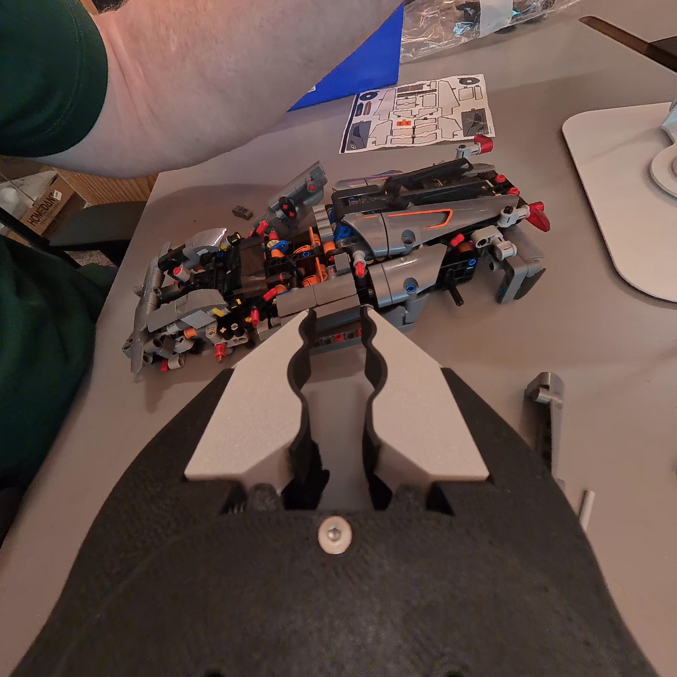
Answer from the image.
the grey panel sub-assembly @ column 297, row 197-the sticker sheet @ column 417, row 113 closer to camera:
grey panel sub-assembly
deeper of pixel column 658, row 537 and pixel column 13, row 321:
pixel column 13, row 321
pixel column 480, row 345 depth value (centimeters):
17.9
